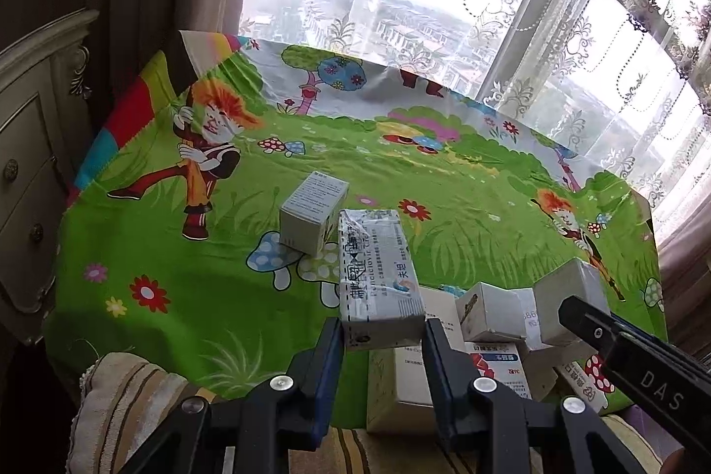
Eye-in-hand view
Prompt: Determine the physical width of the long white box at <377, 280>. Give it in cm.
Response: Just about 3.3 cm.

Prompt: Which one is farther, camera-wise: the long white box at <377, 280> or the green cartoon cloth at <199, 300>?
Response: The green cartoon cloth is further away.

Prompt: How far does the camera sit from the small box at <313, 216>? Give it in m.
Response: It's about 0.245 m away.

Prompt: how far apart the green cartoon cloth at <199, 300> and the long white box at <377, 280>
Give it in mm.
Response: roughly 161 mm

